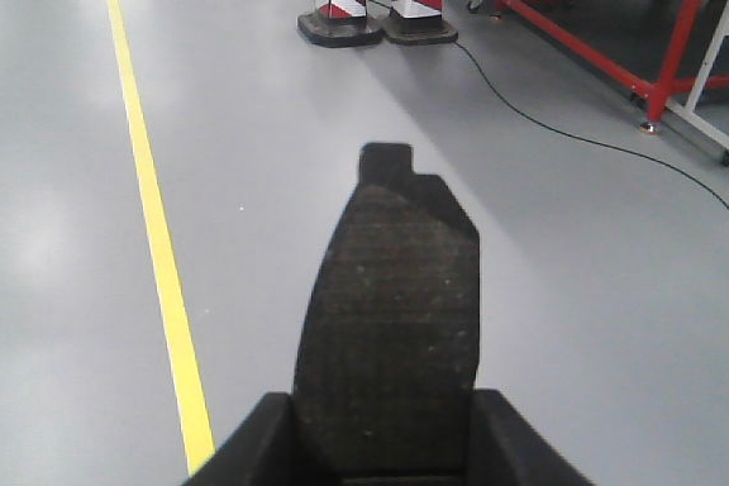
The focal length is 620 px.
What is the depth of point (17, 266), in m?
1.647
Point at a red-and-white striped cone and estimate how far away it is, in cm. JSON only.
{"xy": [339, 22], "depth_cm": 295.7}
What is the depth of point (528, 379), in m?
1.466
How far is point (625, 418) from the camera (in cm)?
139.7
